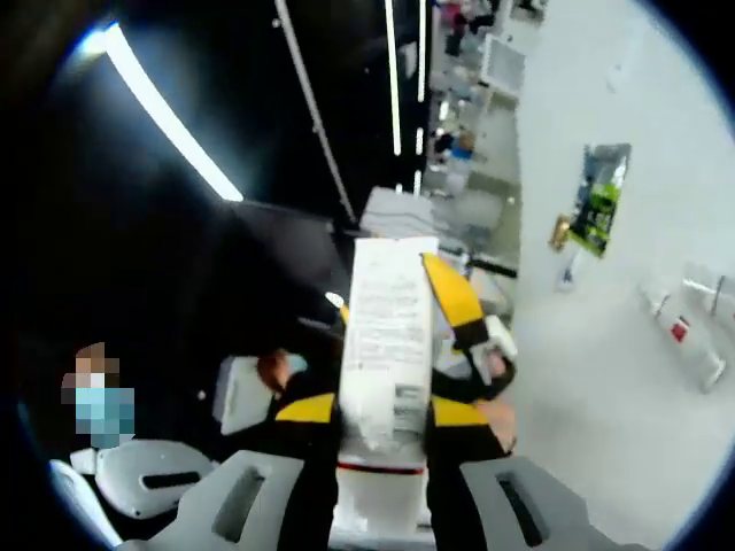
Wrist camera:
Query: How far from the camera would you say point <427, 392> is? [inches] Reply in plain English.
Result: The distance between the lens and point <427, 392> is 3.9 in.
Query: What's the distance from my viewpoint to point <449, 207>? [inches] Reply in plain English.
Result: Along the camera's viewing axis, point <449, 207> is 156.8 in out.
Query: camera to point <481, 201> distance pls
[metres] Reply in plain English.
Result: Relative to the camera, point <481, 201> sits at a depth of 3.356 m.
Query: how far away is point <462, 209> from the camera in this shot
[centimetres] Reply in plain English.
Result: In this image, the depth of point <462, 209> is roughly 364.2 cm.
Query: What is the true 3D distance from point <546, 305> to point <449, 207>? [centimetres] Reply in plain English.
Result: Going straight from point <546, 305> to point <449, 207> covers 400.8 cm.
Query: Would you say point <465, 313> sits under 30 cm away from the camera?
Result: Yes
